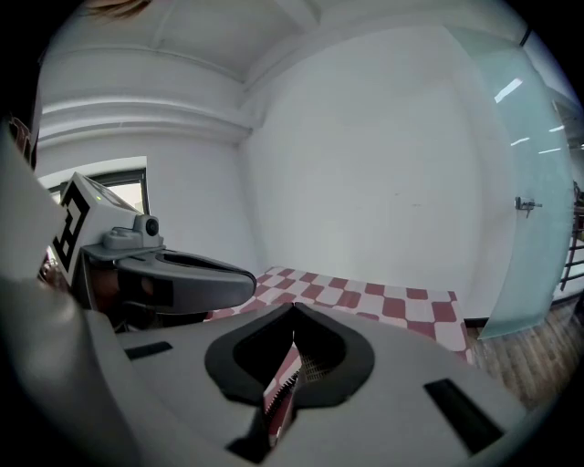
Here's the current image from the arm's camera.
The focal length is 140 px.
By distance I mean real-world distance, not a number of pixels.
What's the straight distance from point column 316, row 198 over to point column 268, row 234? -> 0.707 meters.
Give the 3D distance separating point column 416, row 230 and point column 186, row 154. -> 2.044 meters.
Compared with point column 416, row 230, is point column 230, row 286 farther from the camera? -> No.
What's the depth to point column 186, row 154? -> 1.057 meters.
Find the distance between point column 255, row 206 and the camera. -> 1.559 meters.
Looking at this photo, what's the depth of point column 338, row 211? -> 1.023 meters.
How far away from the viewer does point column 268, row 234 sit? -> 1.541 meters.
i need the depth for point column 316, row 198 -> 1.102 meters.
